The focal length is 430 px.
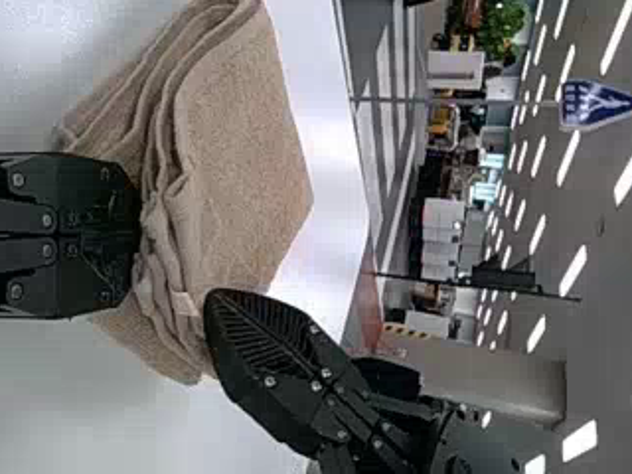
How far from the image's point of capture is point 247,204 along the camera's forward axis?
277mm

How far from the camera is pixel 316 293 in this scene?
60.3cm

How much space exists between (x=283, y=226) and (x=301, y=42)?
0.221 metres

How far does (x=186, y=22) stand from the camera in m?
0.230

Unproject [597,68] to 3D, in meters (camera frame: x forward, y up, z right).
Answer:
(6.518, 2.503, 4.154)

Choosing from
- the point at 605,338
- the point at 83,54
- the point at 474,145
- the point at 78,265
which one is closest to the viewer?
the point at 78,265

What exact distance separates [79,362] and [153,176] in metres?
0.104

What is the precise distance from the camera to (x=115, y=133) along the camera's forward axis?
19.6 centimetres

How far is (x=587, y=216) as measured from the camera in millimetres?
5572

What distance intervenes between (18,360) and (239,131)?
0.536ft

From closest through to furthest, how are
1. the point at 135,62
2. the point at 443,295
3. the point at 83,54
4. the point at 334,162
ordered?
the point at 83,54 → the point at 135,62 → the point at 334,162 → the point at 443,295

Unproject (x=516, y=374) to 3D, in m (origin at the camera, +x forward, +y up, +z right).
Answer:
(5.374, -1.684, 2.449)

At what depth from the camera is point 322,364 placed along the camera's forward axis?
0.221m

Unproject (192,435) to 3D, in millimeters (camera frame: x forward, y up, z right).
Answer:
(327, -155, -96)

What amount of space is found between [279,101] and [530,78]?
1205.6cm

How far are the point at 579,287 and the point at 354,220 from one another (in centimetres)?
562.6

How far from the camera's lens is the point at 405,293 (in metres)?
7.266

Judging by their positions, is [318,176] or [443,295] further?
[443,295]

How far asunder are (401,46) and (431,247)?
154.94 inches

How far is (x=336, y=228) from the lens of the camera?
65.8 centimetres

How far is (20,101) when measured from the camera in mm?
165

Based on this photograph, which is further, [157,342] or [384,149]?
[384,149]

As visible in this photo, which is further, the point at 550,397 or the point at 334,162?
the point at 550,397
